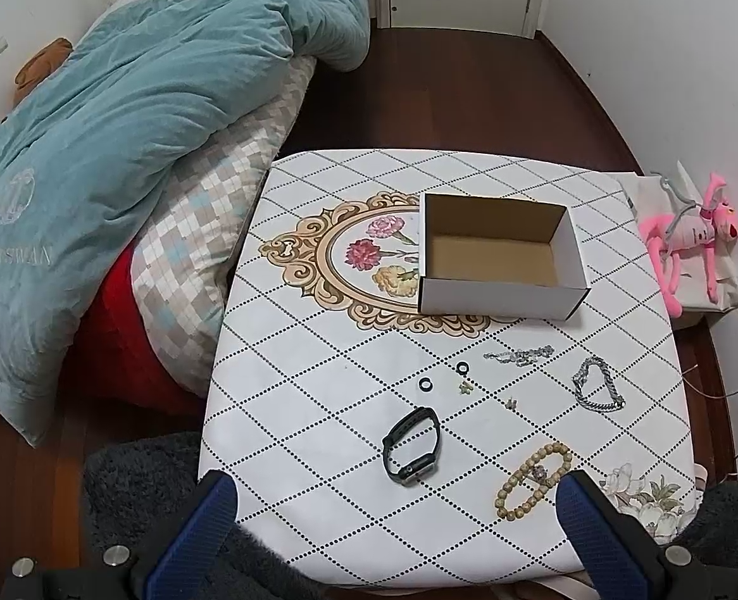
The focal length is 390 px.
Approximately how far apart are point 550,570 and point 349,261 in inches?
16.52

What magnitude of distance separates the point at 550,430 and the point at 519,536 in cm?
11.5

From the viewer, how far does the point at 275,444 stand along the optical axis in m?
0.371

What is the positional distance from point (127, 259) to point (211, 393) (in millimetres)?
223

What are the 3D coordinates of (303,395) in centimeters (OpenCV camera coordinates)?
(-6.9, 9.9, 39.6)

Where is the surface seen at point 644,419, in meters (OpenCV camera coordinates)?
(0.316, 0.126, 0.349)

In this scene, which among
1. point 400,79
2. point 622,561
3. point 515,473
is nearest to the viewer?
point 622,561

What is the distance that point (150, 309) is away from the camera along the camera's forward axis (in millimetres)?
452

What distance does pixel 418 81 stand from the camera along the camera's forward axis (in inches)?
60.16

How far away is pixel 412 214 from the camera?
0.514m

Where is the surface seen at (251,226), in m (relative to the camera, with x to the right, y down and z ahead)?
(-0.166, -0.107, 0.530)

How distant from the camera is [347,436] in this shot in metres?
0.371

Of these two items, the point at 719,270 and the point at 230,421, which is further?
the point at 719,270

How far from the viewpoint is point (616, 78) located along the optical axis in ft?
3.762

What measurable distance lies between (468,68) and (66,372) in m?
1.917

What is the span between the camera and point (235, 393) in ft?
1.317

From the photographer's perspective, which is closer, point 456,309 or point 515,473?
point 515,473

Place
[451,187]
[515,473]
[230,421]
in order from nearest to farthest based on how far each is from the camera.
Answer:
[515,473], [230,421], [451,187]

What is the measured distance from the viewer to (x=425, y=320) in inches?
16.96

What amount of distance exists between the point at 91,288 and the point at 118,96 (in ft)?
0.947

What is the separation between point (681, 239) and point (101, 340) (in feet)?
3.970

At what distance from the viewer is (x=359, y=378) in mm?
402

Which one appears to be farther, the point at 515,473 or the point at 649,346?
the point at 649,346
